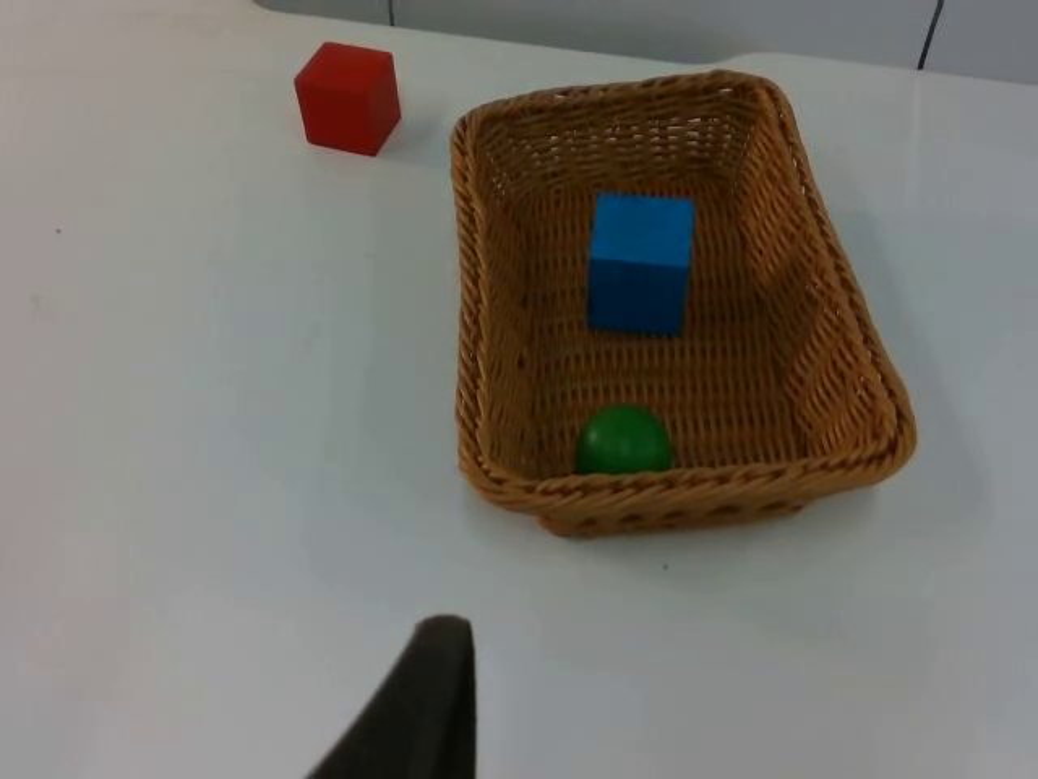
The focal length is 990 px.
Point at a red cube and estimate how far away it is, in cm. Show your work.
Location: (347, 96)
Edge pixels: (295, 88), (399, 107)
Span in the image = √((399 − 295)² + (107 − 88)²) = 106 px
Actual span ≈ 6.9 cm
Distance = focal length × actual span ÷ span in the image = 990 × 6.9 ÷ 106 = 64.4 cm
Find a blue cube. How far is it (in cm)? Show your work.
Location: (643, 234)
Edge pixels: (635, 331), (645, 196)
Span in the image = √((645 − 635)² + (331 − 196)²) = 135 px
Actual span ≈ 6.9 cm
Distance = focal length × actual span ÷ span in the image = 990 × 6.9 ÷ 135 = 50.6 cm
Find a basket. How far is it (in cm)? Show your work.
Location: (780, 398)
Edge pixels: (459, 327), (856, 282)
Span in the image = √((856 − 459)² + (327 − 282)²) = 400 px
Actual span ≈ 18.9 cm
Distance = focal length × actual span ÷ span in the image = 990 × 18.9 ÷ 400 = 46.8 cm
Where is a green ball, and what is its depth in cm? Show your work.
Location: (625, 438)
Edge pixels: (579, 438), (669, 438)
Span in the image = 669 − 579 = 90 px
Actual span ≈ 4.0 cm
Distance = focal length × actual span ÷ span in the image = 990 × 4.0 ÷ 90 = 44.0 cm
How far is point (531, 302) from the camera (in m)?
0.545
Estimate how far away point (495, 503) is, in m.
0.408
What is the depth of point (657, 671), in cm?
42.0
